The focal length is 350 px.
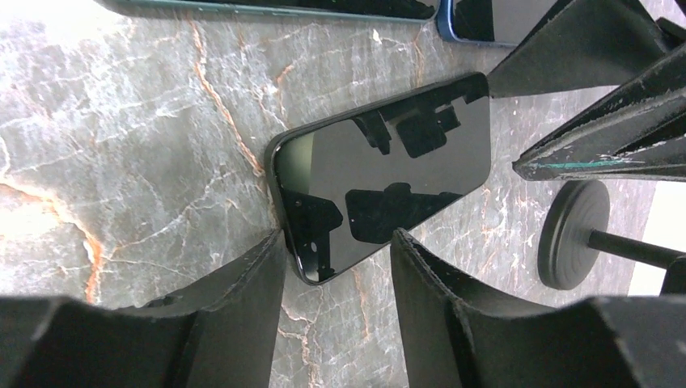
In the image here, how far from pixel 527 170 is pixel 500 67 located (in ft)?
0.252

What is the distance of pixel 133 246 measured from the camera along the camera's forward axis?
121 millimetres

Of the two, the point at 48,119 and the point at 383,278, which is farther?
the point at 383,278

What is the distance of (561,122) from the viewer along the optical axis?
28.4 cm

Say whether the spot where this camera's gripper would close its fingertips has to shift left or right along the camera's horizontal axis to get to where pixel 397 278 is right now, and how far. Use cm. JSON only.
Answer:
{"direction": "right", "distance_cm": 2.3}

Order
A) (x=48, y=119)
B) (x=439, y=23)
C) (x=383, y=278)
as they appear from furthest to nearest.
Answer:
(x=383, y=278) → (x=439, y=23) → (x=48, y=119)

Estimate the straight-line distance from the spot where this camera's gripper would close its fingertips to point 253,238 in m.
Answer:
0.035

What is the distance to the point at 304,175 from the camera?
0.145m

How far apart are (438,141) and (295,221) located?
3.59 inches

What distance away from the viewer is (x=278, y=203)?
0.144 meters

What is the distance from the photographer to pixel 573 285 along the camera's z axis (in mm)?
340

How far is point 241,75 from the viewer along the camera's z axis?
130mm

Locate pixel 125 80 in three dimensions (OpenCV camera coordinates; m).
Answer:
(-0.068, -0.036, 0.109)

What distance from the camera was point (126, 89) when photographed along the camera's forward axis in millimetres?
110

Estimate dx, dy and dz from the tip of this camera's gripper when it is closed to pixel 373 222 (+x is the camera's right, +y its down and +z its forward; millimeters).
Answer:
(17, -3, 22)

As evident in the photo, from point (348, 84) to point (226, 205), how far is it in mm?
75

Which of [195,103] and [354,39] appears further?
[354,39]

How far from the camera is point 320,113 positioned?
6.02 inches

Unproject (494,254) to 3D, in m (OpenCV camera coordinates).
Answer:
(0.117, 0.045, 0.267)

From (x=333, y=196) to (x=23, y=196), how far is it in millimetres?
105

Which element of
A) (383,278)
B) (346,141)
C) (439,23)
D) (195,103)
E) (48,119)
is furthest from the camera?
(383,278)

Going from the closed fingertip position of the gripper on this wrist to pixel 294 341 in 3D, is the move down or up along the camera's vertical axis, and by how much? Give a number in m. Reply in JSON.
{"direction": "down", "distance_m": 0.055}

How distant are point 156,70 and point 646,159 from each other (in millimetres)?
185

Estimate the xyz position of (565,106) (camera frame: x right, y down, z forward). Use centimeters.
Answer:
(18.2, -7.3, 28.3)

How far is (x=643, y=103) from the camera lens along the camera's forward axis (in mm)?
118

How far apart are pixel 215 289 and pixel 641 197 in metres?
0.572

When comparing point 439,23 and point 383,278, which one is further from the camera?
point 383,278
